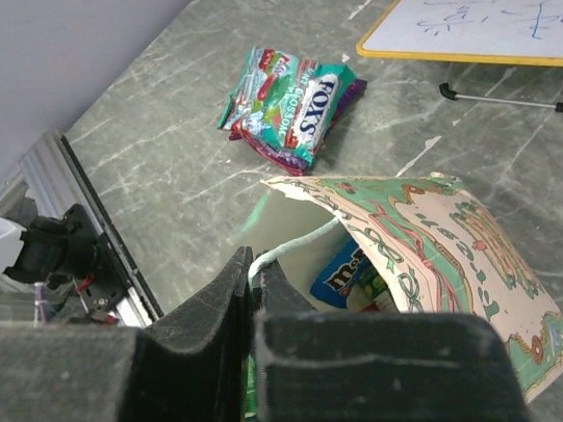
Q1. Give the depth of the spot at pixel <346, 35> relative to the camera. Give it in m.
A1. 0.584 metres

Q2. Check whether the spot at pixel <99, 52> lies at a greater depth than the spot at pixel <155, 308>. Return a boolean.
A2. true

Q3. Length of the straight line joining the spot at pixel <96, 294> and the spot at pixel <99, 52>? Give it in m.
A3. 0.428 metres

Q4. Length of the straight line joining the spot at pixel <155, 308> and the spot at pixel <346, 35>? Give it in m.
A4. 0.478 metres

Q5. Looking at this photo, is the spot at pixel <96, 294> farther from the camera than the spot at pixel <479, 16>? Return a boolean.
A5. true

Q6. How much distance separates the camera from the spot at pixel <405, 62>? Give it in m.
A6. 0.539 metres

